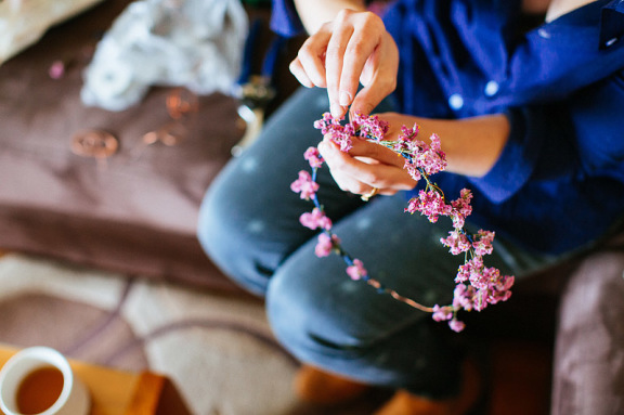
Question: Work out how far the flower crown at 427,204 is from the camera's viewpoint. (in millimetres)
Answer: 462

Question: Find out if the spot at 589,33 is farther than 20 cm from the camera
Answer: yes

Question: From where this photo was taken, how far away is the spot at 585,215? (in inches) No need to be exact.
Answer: 26

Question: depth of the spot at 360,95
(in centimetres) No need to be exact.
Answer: 48

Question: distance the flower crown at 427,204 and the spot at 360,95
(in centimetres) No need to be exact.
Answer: 10

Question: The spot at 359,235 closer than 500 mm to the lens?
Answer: no

